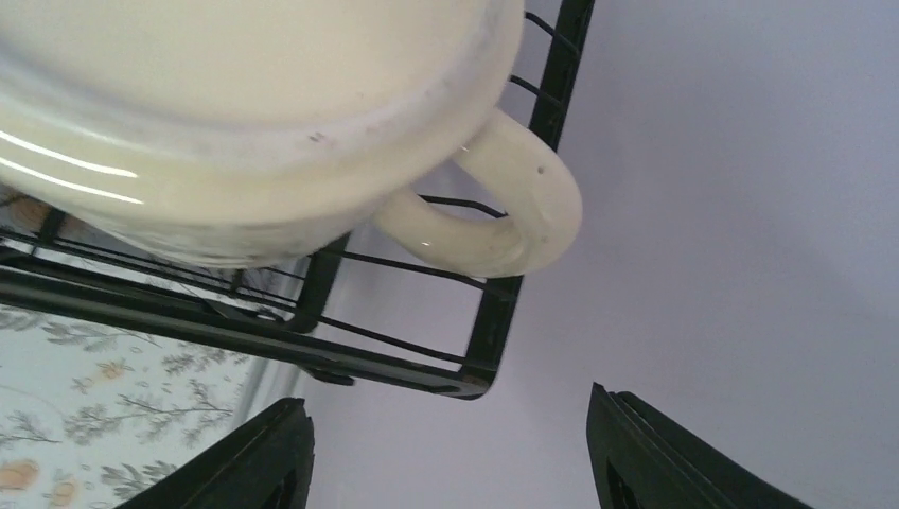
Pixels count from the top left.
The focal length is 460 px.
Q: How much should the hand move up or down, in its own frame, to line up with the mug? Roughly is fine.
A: 61 mm up
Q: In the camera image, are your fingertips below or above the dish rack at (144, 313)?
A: below
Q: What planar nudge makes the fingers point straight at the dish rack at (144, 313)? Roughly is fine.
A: 74 mm left; 15 mm up
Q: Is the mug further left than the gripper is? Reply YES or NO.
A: YES
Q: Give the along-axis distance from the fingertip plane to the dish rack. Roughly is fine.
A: roughly 17 mm
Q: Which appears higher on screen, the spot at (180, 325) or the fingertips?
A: the spot at (180, 325)
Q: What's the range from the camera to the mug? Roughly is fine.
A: roughly 71 mm
